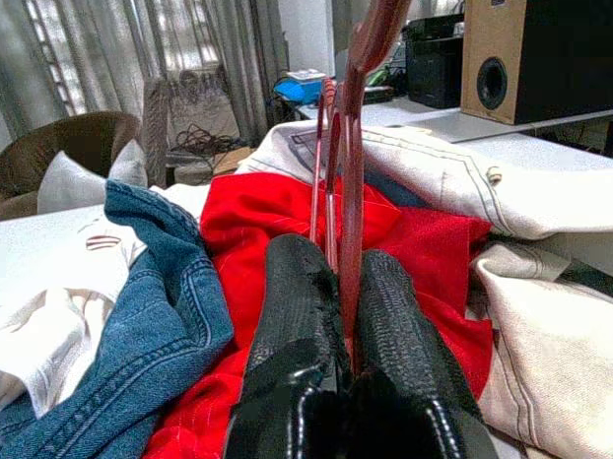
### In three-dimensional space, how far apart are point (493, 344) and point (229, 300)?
16.4 cm

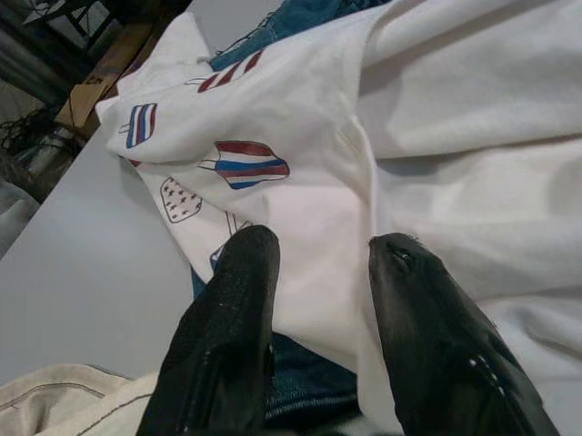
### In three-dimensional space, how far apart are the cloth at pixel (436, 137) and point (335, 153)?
3.7 cm

